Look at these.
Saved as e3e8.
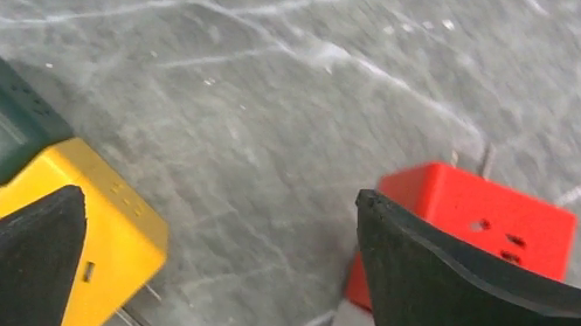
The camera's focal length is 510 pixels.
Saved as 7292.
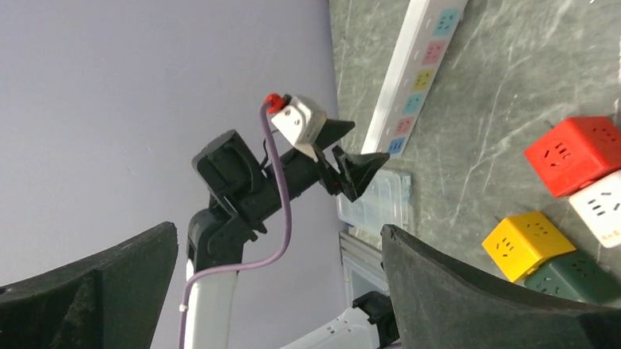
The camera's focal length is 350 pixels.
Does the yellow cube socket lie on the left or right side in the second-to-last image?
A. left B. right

A. left

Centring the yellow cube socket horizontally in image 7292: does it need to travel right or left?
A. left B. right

A. left

